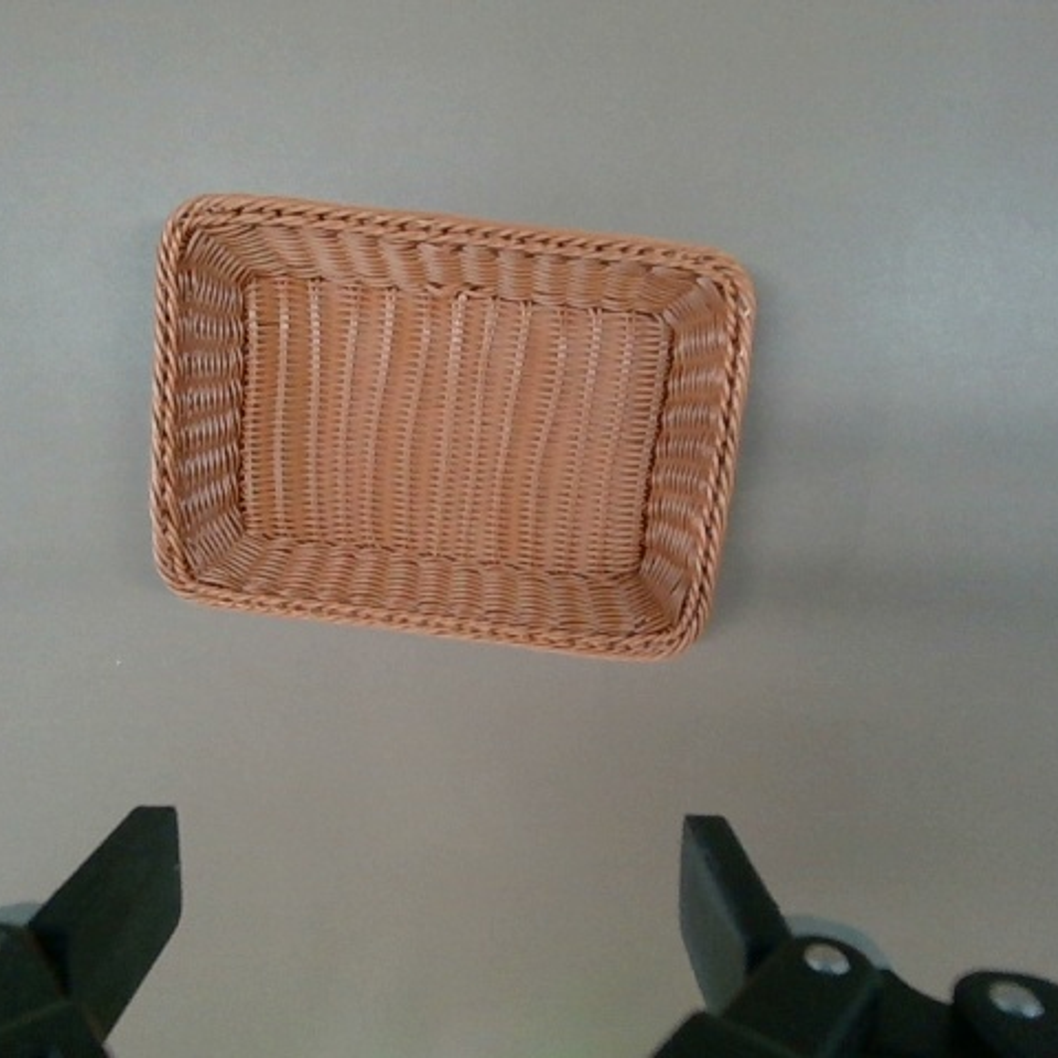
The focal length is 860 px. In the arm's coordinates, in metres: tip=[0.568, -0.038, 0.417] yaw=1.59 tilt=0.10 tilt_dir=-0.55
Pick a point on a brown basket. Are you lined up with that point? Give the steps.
Brown basket: pixel (437, 424)
Spot straight below the gripper: (503, 525)
Offset right in the picture ≈ -0.041 m
Offset up in the picture ≈ 0.068 m
Picture right, in the arm's axes = (cos(yaw), sin(yaw)) = (cos(1.59), sin(1.59)) = (-0.019, 1.000)
Picture up, in the arm's axes = (-sin(yaw), cos(yaw)) = (-1.000, -0.019)
Move = offset right * picture right + offset up * picture up = -0.041 * (-0.019, 1.000) + 0.068 * (-1.000, -0.019) = (-0.067, -0.042) m
New position = tip + move = (0.568, -0.038) + (-0.067, -0.042) = (0.501, -0.080) m
Distance to move = sqrt((-0.067)^2 + (-0.042)^2) = 0.079 m
Lined up (within 0.02 m)? 0.079 >= 0.02, so no
